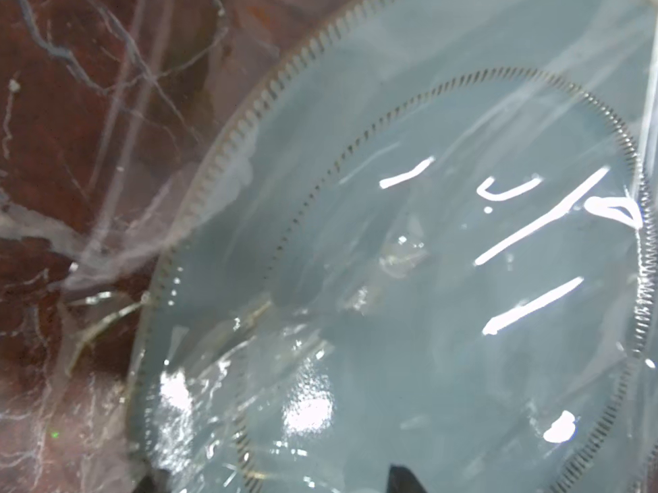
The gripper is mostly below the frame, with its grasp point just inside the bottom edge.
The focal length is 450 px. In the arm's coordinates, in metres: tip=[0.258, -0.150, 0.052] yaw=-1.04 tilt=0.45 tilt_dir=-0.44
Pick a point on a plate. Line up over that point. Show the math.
Plate: pixel (426, 295)
Going straight down, the gripper lands at: (239, 415)
Offset right in the image ~ 0.059 m
Offset up in the image ~ 0.023 m
Image right, in the arm's axes = (cos(yaw), sin(yaw)) = (cos(-1.04), sin(-1.04)) = (0.506, -0.862)
Image up, in the arm's axes = (-sin(yaw), cos(yaw)) = (0.862, 0.506)
Move = offset right * image right + offset up * image up = 0.059 * (0.506, -0.862) + 0.023 * (0.862, 0.506) = (0.050, -0.039) m
New position = tip + move = (0.258, -0.150) + (0.050, -0.039) = (0.308, -0.189) m
Distance to move = sqrt(0.050**2 + (-0.039)**2) = 0.063 m
Already lined up (within 0.02 m)? 0.063 >= 0.02, so no
